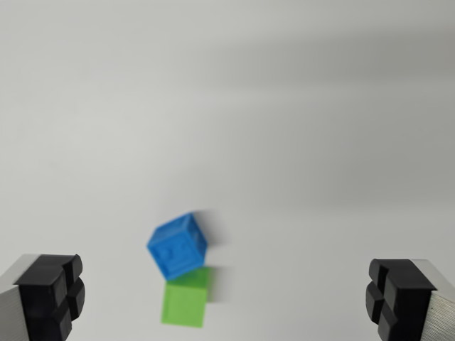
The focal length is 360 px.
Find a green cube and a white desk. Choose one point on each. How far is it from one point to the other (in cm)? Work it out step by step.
Green cube: at (187, 298), depth ≈ 45.1 cm
White desk: at (284, 106), depth ≈ 44.5 cm
Offset across the image ≈ 26.7 cm
Depth offset = 45.1 - 44.5 = 0.6 cm
Total distance = √(offset across the image² + depth offset²) = √(26.7² + 0.6²) = 26.7 cm
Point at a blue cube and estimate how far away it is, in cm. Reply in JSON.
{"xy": [177, 245], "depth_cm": 43.7}
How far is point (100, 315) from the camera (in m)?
0.517
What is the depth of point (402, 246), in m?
0.488
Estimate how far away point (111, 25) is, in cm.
42.4
